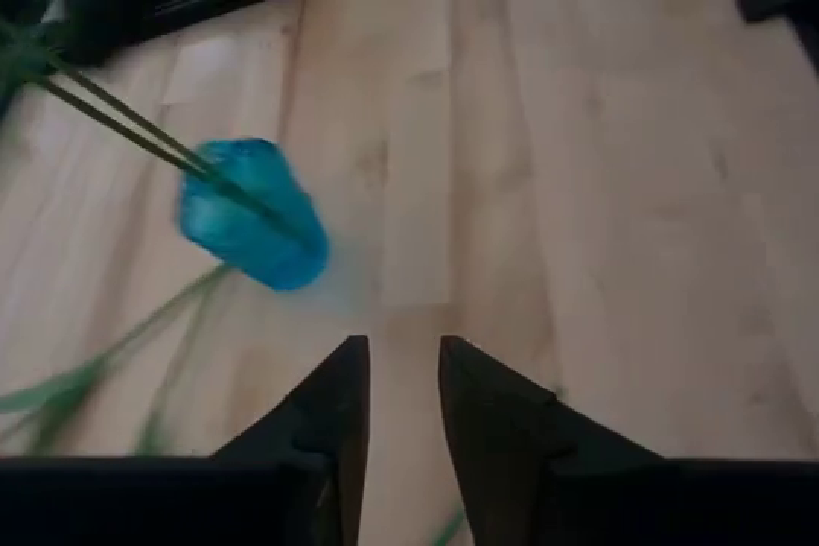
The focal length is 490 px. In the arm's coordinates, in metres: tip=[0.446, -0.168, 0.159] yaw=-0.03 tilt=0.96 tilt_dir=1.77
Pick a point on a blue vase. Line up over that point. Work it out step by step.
Blue vase: at (282, 259)
Spot straight below the gripper: (487, 482)
Error right in the image ≈ -0.097 m
Error up in the image ≈ 0.121 m
Image right, in the arm's axes = (cos(yaw), sin(yaw)) = (cos(-0.03), sin(-0.03)) = (1.000, -0.030)
Image up, in the arm's axes = (-sin(yaw), cos(yaw)) = (0.030, 1.000)
Move = error right × image right + error up × image up = -0.097 × (1.000, -0.030) + 0.121 × (0.030, 1.000) = (-0.093, 0.124) m
New position = tip + move = (0.446, -0.168) + (-0.093, 0.124) = (0.353, -0.044) m
Distance to move = √((-0.093)² + 0.124²) = 0.155 m
Already lined up (within 0.02 m)? 0.155 ≥ 0.02, so no
